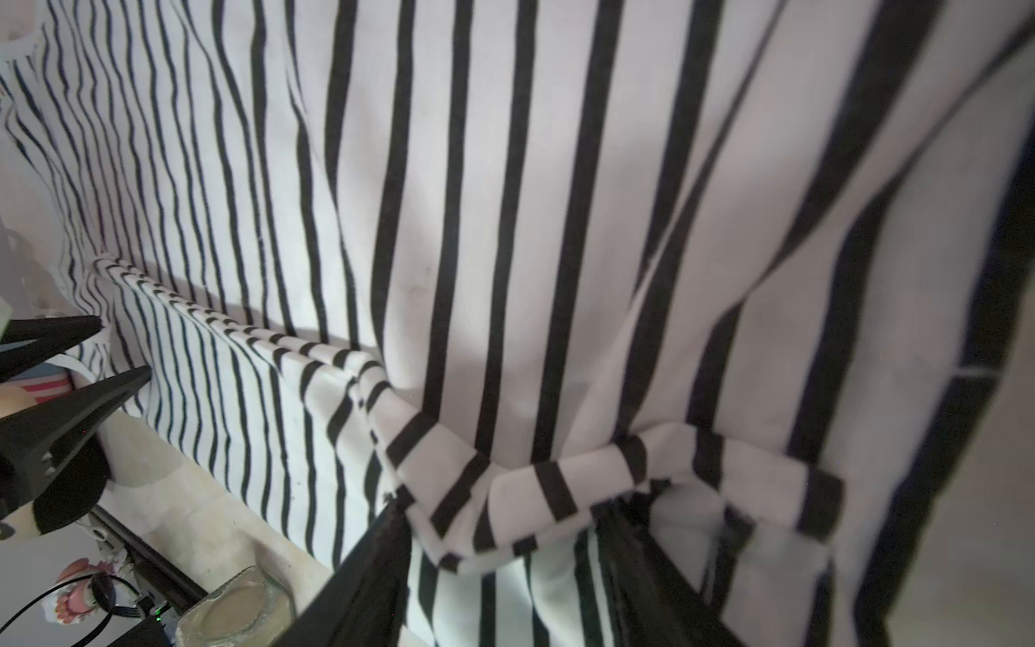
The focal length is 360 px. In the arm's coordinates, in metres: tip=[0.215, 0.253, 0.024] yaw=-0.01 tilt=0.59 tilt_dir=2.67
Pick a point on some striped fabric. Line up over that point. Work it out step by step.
Striped fabric: pixel (504, 263)
Spot straight below the gripper: (522, 486)
Offset right in the image ≈ -0.005 m
Offset up in the image ≈ 0.061 m
Image right, in the arm's axes = (cos(yaw), sin(yaw)) = (cos(-0.01), sin(-0.01)) = (1.000, -0.010)
Image up, in the arm's axes = (-sin(yaw), cos(yaw)) = (0.010, 1.000)
Move = offset right · image right + offset up · image up = -0.005 · (1.000, -0.010) + 0.061 · (0.010, 1.000) = (-0.004, 0.061) m
Target = tip + move = (0.215, 0.253) + (-0.004, 0.061) = (0.211, 0.314) m
Length of the move = √((-0.004)² + 0.061²) = 0.061 m
Lined up before the move (within 0.02 m)? 0.061 ≥ 0.02, so no
